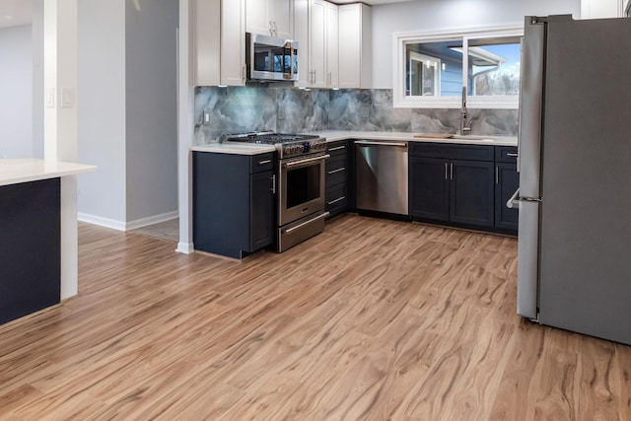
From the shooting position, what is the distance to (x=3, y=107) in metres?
9.45

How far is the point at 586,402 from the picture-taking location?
220 centimetres

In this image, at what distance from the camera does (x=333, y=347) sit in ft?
8.94

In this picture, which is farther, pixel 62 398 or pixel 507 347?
pixel 507 347

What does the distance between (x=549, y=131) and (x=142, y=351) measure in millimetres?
2504

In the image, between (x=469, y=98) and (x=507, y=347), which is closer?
(x=507, y=347)

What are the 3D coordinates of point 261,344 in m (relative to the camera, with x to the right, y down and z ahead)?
(-0.29, 0.72, 2.75)

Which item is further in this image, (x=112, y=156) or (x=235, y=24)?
(x=112, y=156)

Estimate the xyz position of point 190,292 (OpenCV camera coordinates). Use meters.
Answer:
(-0.86, 0.56, 3.52)

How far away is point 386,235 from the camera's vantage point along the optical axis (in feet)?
16.8

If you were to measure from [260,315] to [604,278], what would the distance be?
77.5 inches

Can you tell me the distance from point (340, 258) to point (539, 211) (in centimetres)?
181

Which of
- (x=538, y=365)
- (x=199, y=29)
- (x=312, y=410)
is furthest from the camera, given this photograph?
(x=199, y=29)

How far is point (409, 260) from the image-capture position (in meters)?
4.30

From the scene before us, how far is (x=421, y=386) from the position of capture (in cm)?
233

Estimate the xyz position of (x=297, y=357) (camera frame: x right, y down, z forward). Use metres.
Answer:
(-0.09, 0.75, 2.61)

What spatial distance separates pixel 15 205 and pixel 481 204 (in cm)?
405

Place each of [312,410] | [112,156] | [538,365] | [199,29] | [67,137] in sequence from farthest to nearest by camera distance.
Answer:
[112,156] > [199,29] > [67,137] > [538,365] > [312,410]

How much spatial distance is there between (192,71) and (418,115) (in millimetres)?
2855

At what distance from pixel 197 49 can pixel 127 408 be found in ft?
9.58

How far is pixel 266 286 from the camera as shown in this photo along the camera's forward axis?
144 inches

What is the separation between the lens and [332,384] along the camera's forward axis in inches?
92.7

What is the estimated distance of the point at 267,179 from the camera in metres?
4.31
